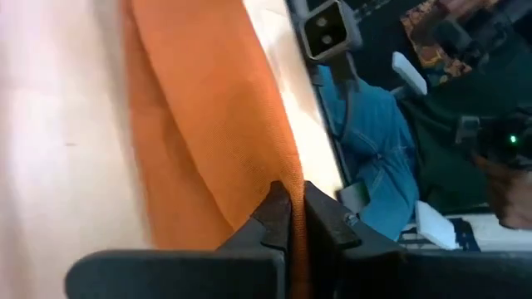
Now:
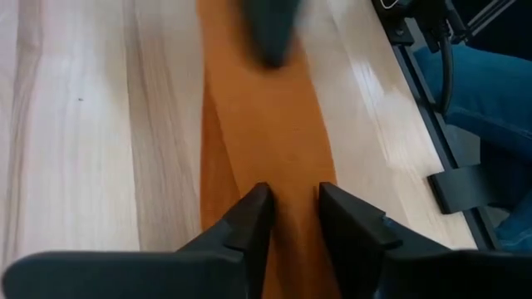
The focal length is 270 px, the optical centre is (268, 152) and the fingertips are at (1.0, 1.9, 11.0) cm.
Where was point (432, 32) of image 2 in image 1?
[340, 84]
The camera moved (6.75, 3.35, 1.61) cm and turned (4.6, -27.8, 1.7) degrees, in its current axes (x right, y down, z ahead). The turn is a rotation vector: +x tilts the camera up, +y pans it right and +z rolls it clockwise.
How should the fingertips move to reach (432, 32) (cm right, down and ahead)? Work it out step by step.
Same point in image 1: (340, 84)
Lens distortion: small
Without the rotation = (340, 84) rotated by (-4.6, 27.8, -1.7) degrees = (511, 85)
Shift in x = 511 − 432 = 79 px
Pixels from centre = 511 − 268 = 243 px
Depth = (focal length × move right − pixels from centre × move ahead) / shift = (270 × 6.75 − 243 × 1.61) / 79 = (1822.5 − 391.23) / 79 = 1431.27 / 79 = 18.1 cm
Right of the camera ≈ 11.2 cm
Down from the camera ≈ -8.2 cm
From the fingertips = (right, down, depth) − fingertips = (11.2, -8.2, 18.1) − (1.0, 1.9, 11.0) = (10.2, -10.1, 7.1) cm
Would closing now pinch that exact spot? no
